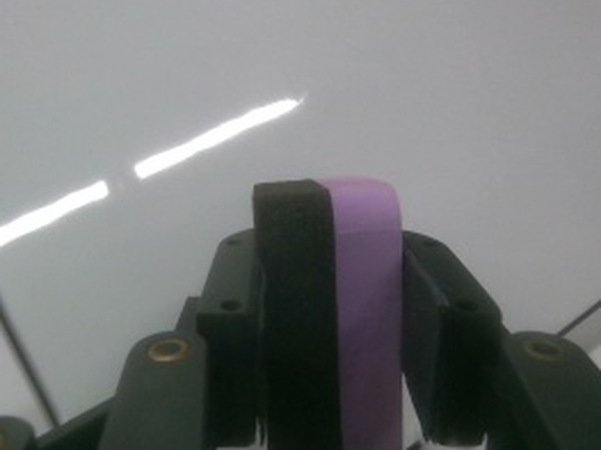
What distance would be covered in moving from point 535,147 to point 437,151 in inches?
2.42

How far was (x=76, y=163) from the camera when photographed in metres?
0.177

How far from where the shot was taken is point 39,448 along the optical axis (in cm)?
6.2

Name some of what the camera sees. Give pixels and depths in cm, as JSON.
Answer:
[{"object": "eraser", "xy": [334, 332], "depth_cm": 8.8}, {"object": "whiteboard", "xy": [369, 103], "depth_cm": 22.7}]

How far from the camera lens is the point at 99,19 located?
189 mm

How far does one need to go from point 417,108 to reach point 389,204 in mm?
158

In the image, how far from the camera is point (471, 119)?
0.247 metres

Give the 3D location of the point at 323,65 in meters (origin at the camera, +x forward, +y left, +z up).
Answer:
(0.222, -0.010, 0.070)

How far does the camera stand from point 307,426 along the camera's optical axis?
0.285 ft

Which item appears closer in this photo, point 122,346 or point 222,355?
point 222,355

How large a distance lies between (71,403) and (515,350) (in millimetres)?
150

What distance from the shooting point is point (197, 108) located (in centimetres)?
19.7

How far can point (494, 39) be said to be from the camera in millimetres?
263

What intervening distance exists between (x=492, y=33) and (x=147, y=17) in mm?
174

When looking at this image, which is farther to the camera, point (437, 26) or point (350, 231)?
point (437, 26)

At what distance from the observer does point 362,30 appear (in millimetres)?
232

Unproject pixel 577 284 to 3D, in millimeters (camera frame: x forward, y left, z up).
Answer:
(254, -139, -30)

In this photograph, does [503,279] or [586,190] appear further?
[586,190]
